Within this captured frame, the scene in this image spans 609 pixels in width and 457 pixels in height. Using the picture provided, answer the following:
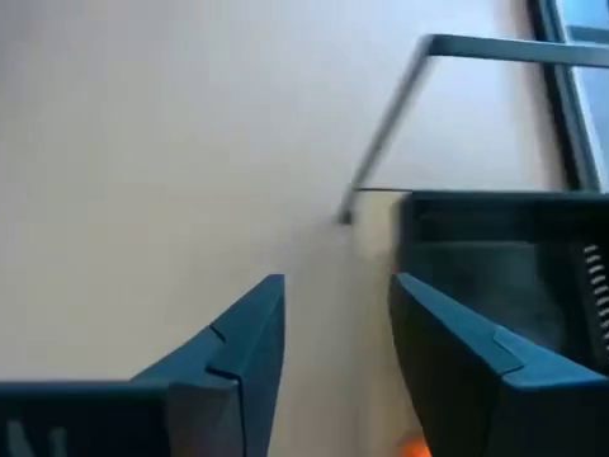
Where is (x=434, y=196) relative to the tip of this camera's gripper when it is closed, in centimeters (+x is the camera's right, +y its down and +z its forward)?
(5.5, -3.6, 10.5)

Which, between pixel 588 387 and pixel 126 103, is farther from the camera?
pixel 126 103

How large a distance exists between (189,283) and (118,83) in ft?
0.57

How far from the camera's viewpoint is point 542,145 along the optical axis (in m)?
0.35

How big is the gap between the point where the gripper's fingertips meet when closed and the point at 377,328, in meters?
0.16

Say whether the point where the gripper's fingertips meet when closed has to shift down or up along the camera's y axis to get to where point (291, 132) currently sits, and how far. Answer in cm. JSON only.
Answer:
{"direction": "up", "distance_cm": 9.5}

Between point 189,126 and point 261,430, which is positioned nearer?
point 261,430

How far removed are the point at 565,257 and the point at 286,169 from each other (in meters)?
0.20

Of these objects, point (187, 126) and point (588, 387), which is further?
point (187, 126)

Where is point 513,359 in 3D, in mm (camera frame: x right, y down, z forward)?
(33, 21, 65)

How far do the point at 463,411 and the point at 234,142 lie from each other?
0.29 m

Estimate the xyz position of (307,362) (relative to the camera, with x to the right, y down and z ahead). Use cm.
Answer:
(0.2, 9.2, 28.6)

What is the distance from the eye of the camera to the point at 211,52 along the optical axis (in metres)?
0.35

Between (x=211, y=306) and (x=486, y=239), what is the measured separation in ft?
0.61

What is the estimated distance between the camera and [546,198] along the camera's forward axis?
22.2 cm

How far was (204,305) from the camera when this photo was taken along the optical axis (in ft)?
0.95

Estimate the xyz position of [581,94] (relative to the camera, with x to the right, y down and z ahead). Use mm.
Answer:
(244, -118, 359)

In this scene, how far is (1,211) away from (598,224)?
39.3cm

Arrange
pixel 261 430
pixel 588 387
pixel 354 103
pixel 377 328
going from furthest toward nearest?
pixel 354 103
pixel 377 328
pixel 261 430
pixel 588 387

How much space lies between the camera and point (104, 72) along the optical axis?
0.34 m

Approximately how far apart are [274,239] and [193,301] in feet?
0.24

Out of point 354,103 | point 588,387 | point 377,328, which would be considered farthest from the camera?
point 354,103

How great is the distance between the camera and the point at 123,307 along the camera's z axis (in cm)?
28.6

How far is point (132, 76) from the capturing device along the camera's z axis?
33.9 centimetres

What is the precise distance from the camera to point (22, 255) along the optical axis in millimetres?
291

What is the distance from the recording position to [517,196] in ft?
0.73

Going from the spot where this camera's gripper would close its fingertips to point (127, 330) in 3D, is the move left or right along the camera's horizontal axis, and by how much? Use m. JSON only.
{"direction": "left", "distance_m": 0.132}
